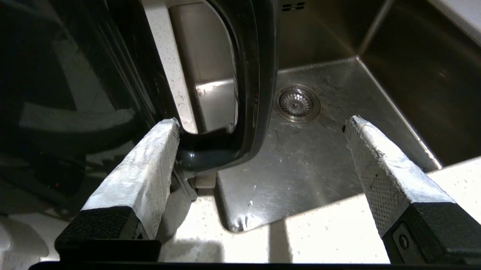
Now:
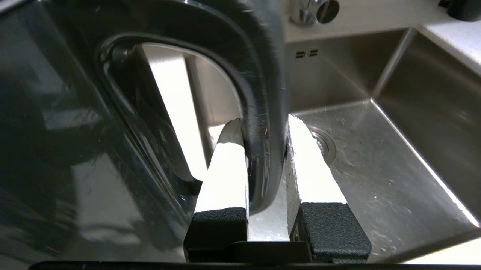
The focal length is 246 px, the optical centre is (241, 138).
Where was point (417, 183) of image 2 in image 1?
[394, 136]
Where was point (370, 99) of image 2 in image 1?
[356, 56]
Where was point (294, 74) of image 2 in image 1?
[281, 30]
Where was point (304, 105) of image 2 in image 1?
[290, 62]
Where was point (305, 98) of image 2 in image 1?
[292, 56]
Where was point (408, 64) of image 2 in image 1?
[394, 19]
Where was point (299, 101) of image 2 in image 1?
[285, 58]
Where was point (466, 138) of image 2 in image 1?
[441, 92]
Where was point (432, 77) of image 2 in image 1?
[415, 32]
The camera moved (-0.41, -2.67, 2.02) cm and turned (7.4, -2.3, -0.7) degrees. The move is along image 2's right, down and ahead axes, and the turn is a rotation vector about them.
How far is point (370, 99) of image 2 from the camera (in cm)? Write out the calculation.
Match in image 1: (356, 56)
Lens distortion: small
Without the rotation = (356, 56) rotated by (-7.4, 2.3, 0.7) degrees = (365, 90)
Shift in y = 90 − 99 = -9 px, too small to triangulate
Estimated depth ≈ 67.4 cm
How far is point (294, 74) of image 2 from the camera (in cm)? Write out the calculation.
Match in image 1: (281, 30)
Lens distortion: small
Without the rotation = (281, 30) rotated by (-7.4, 2.3, 0.7) degrees = (290, 66)
Shift in y = 66 − 74 = -8 px, too small to triangulate
Estimated depth ≈ 54.4 cm
